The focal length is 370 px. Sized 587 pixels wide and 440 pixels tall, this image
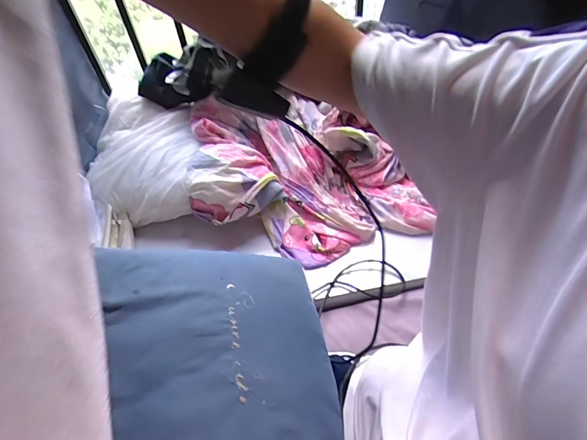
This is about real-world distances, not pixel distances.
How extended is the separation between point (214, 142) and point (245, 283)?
381 mm

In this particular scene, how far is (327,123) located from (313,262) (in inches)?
11.05

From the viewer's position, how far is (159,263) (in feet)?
1.445

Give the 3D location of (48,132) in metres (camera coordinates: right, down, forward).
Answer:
(-0.140, -0.050, 0.210)

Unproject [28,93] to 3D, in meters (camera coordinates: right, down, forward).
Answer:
(-0.154, -0.073, 0.213)

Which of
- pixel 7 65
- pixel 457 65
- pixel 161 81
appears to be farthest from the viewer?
pixel 161 81

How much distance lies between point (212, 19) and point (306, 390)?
0.367 metres

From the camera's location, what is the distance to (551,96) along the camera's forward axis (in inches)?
8.69

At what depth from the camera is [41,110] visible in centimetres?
21.2

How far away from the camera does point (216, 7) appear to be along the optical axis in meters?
0.297

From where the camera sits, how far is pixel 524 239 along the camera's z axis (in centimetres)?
24.4

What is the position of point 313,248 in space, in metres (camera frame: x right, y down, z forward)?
(0.036, 0.052, 0.671)

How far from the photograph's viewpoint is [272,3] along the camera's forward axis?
0.297m

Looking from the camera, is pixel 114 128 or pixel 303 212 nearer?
pixel 303 212

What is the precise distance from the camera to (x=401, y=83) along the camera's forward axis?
30.0 cm

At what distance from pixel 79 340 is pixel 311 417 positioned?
0.272 m

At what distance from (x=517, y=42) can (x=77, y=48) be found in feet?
2.756

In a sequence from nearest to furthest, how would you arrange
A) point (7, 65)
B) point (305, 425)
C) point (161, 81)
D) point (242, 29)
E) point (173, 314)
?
point (7, 65) < point (242, 29) < point (305, 425) < point (173, 314) < point (161, 81)

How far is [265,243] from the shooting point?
0.694 metres

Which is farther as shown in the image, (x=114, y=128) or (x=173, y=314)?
(x=114, y=128)

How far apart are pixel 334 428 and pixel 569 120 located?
0.340 meters

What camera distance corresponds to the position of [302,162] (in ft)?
2.344

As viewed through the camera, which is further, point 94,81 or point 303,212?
point 94,81
